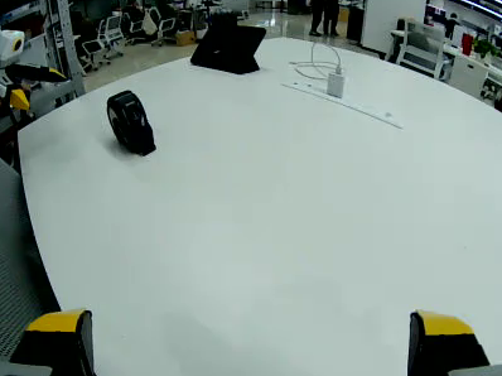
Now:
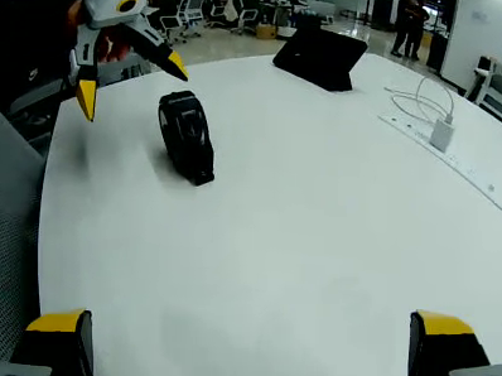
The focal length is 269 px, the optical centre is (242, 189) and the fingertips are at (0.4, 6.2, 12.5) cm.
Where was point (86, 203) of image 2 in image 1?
[62, 201]
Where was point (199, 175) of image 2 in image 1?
[145, 148]
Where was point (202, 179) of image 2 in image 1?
[147, 150]
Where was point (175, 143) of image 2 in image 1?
[124, 129]
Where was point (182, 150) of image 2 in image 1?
[129, 133]
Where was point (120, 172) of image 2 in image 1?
[84, 162]
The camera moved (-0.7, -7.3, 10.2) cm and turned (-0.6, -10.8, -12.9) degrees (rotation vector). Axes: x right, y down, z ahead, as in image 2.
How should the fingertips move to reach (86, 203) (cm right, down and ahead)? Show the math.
In image 1: (62, 201)
Lens distortion: too large to triangulate
Depth by eye ≈ 27.8 cm
Right of the camera ≈ -18.4 cm
Down from the camera ≈ 1.6 cm
From the fingertips = (right, down, depth) − fingertips = (-18.4, 1.6, 27.8) − (0.4, 6.2, 12.5) = (-18.8, -4.6, 15.3) cm
Is that point where the fingertips would close? no
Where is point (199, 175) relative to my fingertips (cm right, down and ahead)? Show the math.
In image 1: (145, 148)
Lens distortion: too large to triangulate
Depth by eye ≈ 29.6 cm
Right of the camera = (x − centre x) × depth ÷ focal length = (199 − 242) × 29.6 ÷ 269 = -4.7 cm
Down from the camera = (y − centre y) × depth ÷ focal length = (175 − 189) × 29.6 ÷ 269 = -1.5 cm
From the fingertips = (right, down, depth) − fingertips = (-4.7, -1.5, 29.6) − (0.4, 6.2, 12.5) = (-5.1, -7.7, 17.1) cm
Is that point where the fingertips would close? no
